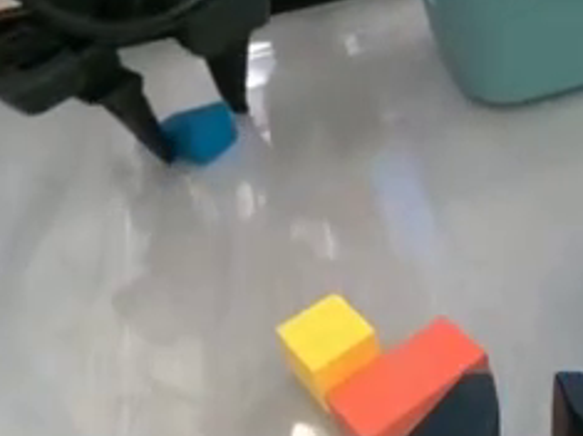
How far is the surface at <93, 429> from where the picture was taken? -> 35.2 centimeters
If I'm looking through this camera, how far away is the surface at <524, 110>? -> 44.7 centimeters
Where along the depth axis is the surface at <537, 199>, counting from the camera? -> 38.8 centimeters
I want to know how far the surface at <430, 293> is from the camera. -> 35.9 centimeters
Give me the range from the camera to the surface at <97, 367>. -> 37.9 centimeters
